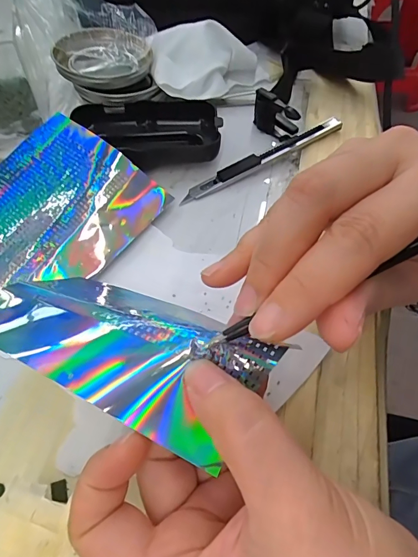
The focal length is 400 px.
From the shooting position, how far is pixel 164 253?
10.02 inches

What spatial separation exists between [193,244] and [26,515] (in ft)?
0.55

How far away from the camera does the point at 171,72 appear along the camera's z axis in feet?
1.08

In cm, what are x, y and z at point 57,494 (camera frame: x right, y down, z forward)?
(-7.0, 10.0, 18.3)

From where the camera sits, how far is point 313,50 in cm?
32.8

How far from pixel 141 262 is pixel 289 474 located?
166 mm

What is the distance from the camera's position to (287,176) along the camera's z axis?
0.29m

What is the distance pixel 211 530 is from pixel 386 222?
0.12 meters

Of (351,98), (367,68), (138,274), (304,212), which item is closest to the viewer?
(304,212)

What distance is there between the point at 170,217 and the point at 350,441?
172mm

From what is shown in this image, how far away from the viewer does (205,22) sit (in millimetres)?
327

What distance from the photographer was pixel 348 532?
0.10m

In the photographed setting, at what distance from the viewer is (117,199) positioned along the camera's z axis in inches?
10.26

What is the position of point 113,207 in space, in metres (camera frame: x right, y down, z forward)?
(-0.062, -0.046, 0.258)

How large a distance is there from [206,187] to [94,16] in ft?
0.63

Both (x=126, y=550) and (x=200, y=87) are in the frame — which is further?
(x=200, y=87)

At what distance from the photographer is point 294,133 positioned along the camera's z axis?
298mm

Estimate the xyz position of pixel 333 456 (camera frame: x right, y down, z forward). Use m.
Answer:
(0.060, 0.086, 0.190)

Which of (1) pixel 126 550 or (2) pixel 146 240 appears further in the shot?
(2) pixel 146 240

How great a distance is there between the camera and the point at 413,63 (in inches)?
72.01

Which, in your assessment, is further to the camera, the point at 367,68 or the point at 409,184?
the point at 367,68

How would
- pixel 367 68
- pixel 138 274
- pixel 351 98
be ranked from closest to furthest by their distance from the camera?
pixel 138 274 → pixel 367 68 → pixel 351 98

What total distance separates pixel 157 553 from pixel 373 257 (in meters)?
0.12
